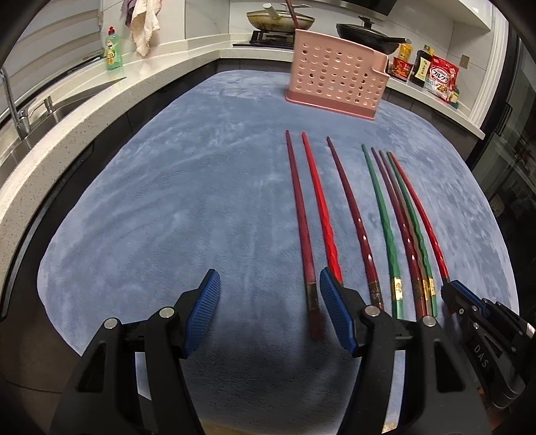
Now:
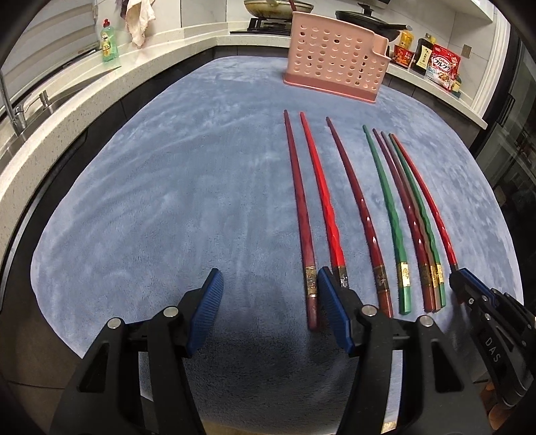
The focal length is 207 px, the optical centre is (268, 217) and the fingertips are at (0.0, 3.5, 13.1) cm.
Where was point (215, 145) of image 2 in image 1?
[222, 165]
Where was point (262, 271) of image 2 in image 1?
[267, 286]
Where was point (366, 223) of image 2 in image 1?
[362, 241]
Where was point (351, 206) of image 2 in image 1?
[349, 226]
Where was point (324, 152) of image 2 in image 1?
[325, 172]
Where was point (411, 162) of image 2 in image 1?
[407, 180]
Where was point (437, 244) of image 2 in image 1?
[429, 259]
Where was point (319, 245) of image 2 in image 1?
[319, 263]
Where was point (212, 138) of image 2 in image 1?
[219, 157]
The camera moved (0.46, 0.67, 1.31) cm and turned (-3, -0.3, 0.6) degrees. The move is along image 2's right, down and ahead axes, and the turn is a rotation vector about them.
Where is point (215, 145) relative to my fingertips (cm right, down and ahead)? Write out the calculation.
Match in image 1: (222, 165)
Lens distortion: small
Corrected for the turn = (222, 165) rotated by (3, 0.3, -0.6) degrees = (222, 154)
Parallax in y = 154 - 145 = 9 px, too small to triangulate
Depth ≈ 19.2 cm
Right of the camera ≈ -5.3 cm
Down from the camera ≈ -7.1 cm
Offset = (right, down, depth) - fingertips = (-5.3, -7.1, 19.2) - (0.0, 3.5, 13.1) = (-5.3, -10.6, 6.1) cm
Between the fingers? no
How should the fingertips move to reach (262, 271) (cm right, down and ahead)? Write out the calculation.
Match in image 1: (267, 286)
Lens distortion: small
Corrected for the turn = (267, 286) rotated by (3, 0.3, -0.6) degrees = (269, 274)
Parallax in x = 269 - 262 = 7 px, too small to triangulate
Depth ≈ 12.7 cm
Right of the camera = (x - centre x) · depth / focal length = (262 - 268) · 12.7 / 207 = -0.4 cm
Down from the camera = (y - centre y) · depth / focal length = (271 - 217) · 12.7 / 207 = 3.3 cm
Offset = (right, down, depth) - fingertips = (-0.4, 3.3, 12.7) - (0.0, 3.5, 13.1) = (-0.4, -0.2, -0.4) cm
Between the fingers? yes
